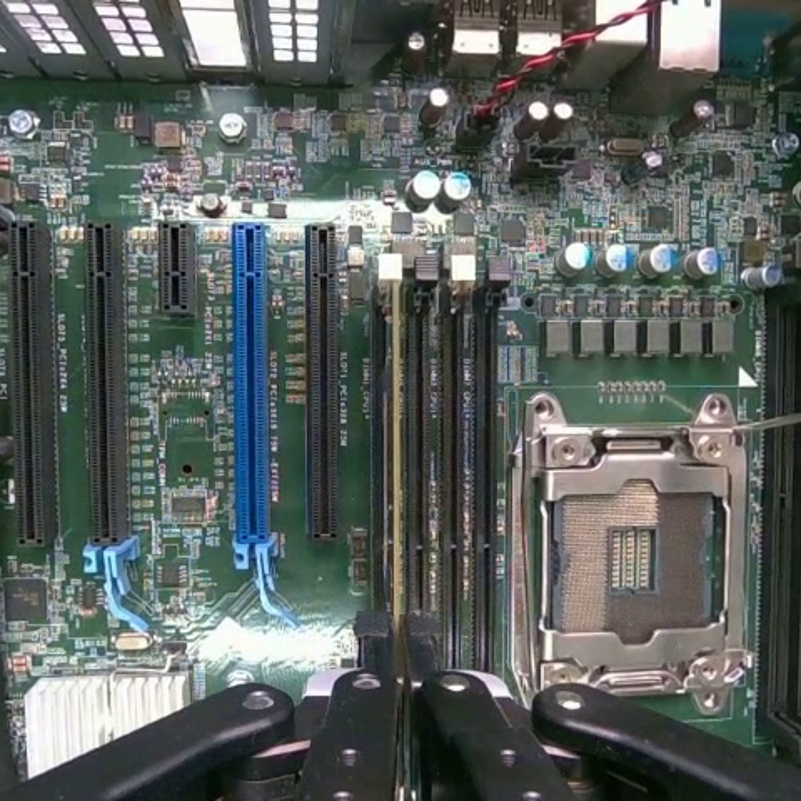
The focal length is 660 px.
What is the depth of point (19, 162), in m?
0.187
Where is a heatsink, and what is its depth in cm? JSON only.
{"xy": [79, 713], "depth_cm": 18.5}
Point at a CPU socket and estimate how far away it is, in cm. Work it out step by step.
Position in the image: (628, 513)
Edge pixels: (509, 554), (745, 554)
Apparent size = 745 - 509 = 236 px
Physical size ≈ 7.7 cm
Distance = focal length · physical size / apparent size = 660 · 7.7 / 236 = 21.5 cm
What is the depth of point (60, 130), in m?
0.188
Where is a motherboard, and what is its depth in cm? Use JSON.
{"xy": [327, 354], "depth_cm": 19.3}
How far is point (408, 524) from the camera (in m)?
0.199
